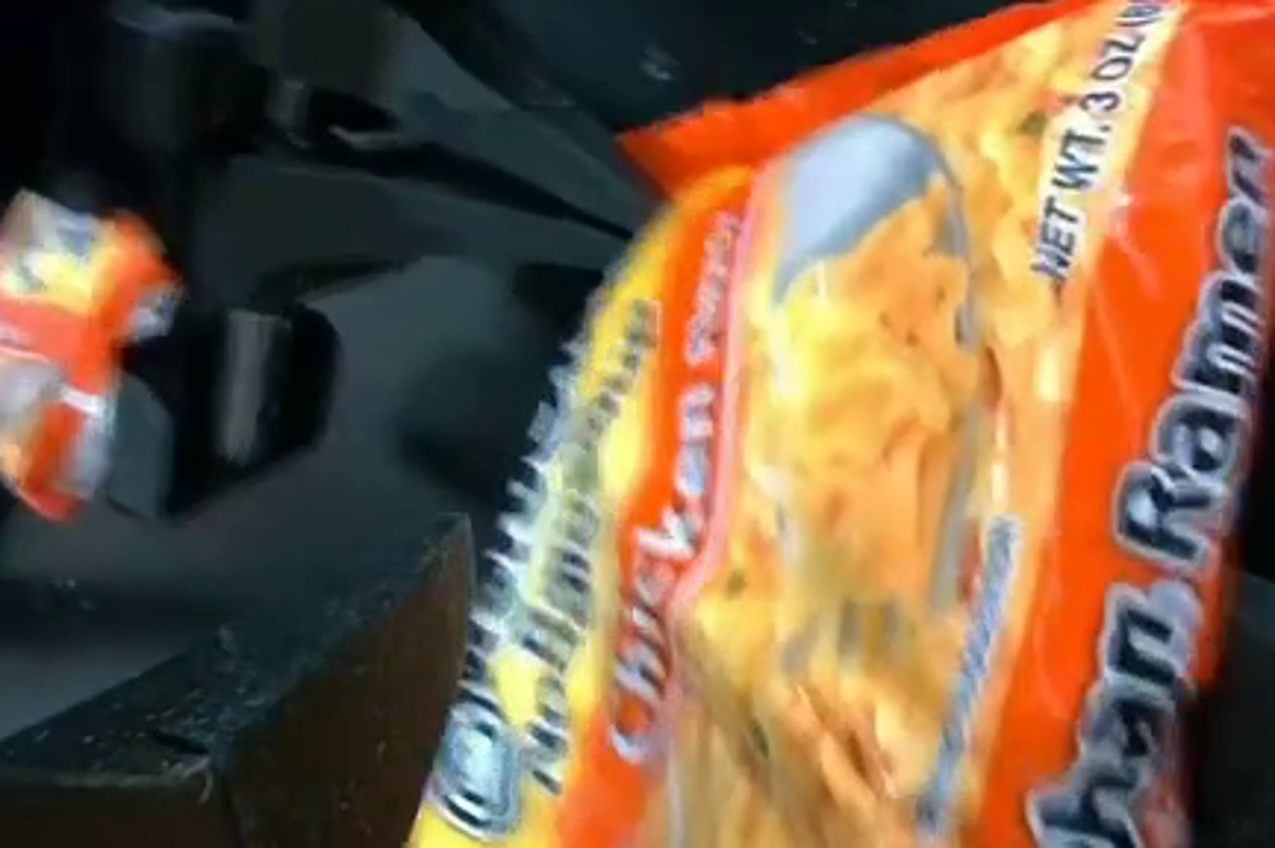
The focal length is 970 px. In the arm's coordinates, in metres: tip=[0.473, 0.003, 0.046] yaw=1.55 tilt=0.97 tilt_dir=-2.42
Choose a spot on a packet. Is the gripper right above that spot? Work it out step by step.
Packet: at (908, 493)
Spot straight below the gripper: (792, 563)
Error right in the image ≈ 0.019 m
Error up in the image ≈ 0.004 m
Image right, in the arm's axes = (cos(yaw), sin(yaw)) = (cos(1.55), sin(1.55)) = (0.021, 1.000)
Image up, in the arm's axes = (-sin(yaw), cos(yaw)) = (-1.000, 0.021)
Move = error right * image right + error up * image up = 0.019 * (0.021, 1.000) + 0.004 * (-1.000, 0.021) = (-0.004, 0.019) m
Goal = tip + move = (0.473, 0.003) + (-0.004, 0.019) = (0.469, 0.022) m
Distance to move = sqrt((-0.004)^2 + 0.019^2) = 0.019 m
Lined up (within 0.02 m)? 0.019 < 0.02, so yes
